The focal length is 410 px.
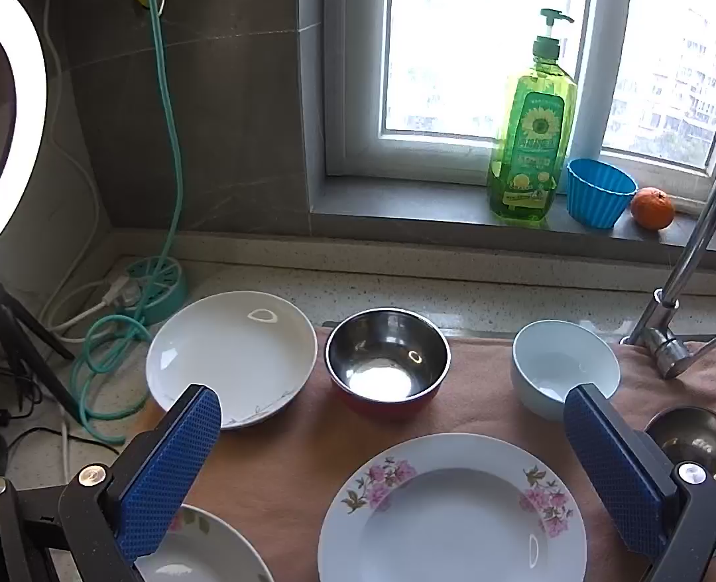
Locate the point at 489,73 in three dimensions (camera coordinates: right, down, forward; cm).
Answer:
(18.7, -31.6, 51.0)

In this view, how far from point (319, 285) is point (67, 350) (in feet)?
1.198

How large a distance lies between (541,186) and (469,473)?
1.201 ft

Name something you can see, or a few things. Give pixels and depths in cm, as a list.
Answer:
- red-sided steel bowl [388,363]: 39.1 cm
- floral plate [452,552]: 26.4 cm
- pale blue bowl [563,366]: 36.7 cm
- white plate [232,360]: 41.5 cm
- pink towel [282,466]: 33.0 cm

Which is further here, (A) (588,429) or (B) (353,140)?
(B) (353,140)

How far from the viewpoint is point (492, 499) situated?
0.952 ft

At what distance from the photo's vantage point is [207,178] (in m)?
0.516

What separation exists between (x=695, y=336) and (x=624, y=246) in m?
0.183

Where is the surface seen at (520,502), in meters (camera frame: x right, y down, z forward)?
(0.127, 0.173, 0.279)

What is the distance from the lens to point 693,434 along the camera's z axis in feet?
0.839

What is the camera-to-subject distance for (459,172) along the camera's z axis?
22.89 inches

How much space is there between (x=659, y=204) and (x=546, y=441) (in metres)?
0.402

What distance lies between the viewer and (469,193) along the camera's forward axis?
0.571 m

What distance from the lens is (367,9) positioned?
449mm

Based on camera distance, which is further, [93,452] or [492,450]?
[93,452]

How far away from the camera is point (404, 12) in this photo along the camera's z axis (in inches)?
18.36

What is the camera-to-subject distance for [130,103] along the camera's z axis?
44.7 cm

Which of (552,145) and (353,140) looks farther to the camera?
(353,140)
